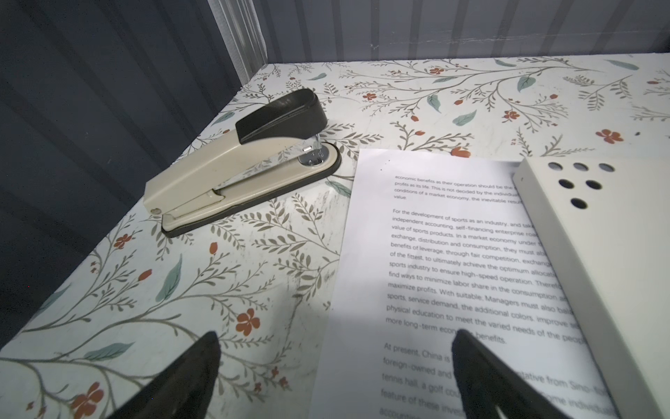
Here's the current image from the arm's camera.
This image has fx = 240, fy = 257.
Input: Tap the files on its left side, camera view. Does the files end up closer or farther, relative to the stapler?
Output: farther
Input: Imagine looking back at the camera from the far side of the scene. Would the stapler be on your left or right compared to the files?
Output: right
